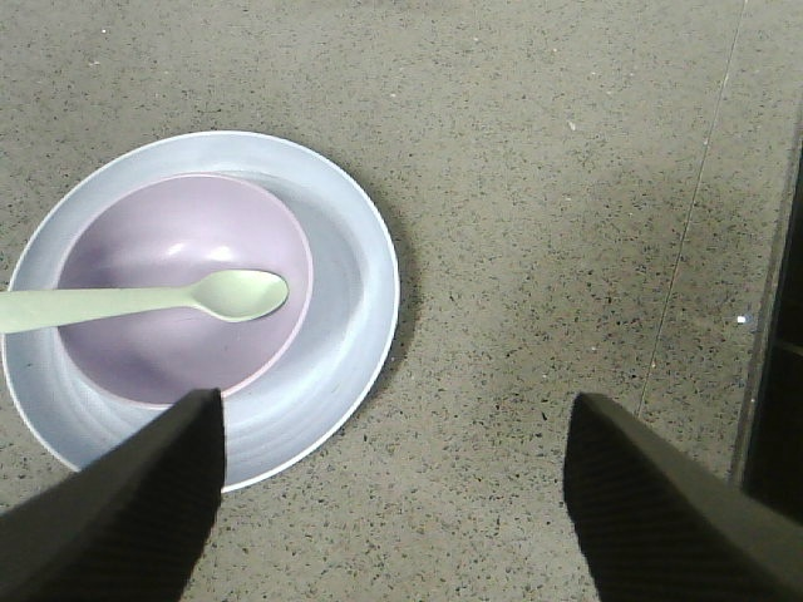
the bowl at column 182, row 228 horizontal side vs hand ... Left.
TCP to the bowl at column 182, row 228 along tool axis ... 260mm.
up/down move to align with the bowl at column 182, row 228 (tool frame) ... 35mm down.
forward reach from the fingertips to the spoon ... 233mm.
